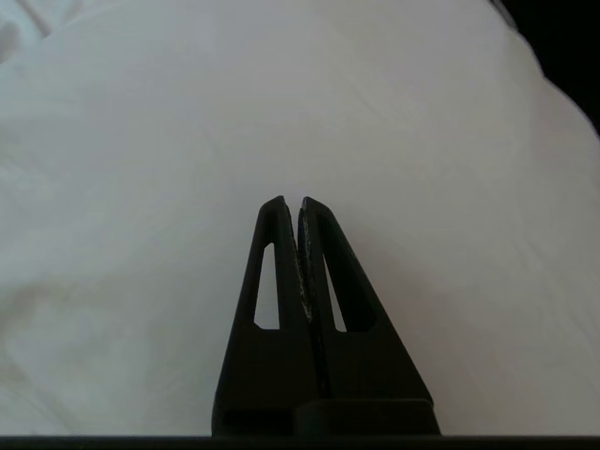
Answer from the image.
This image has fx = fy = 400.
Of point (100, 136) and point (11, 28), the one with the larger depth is point (11, 28).
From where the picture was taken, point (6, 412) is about 22.6 centimeters away.
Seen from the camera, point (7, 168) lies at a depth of 15.6 centimeters.
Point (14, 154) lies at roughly 15.4 centimeters from the camera.
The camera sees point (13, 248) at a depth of 15.6 centimeters.
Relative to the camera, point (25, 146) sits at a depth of 15.4 centimeters.
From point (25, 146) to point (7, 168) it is 1.3 centimeters.
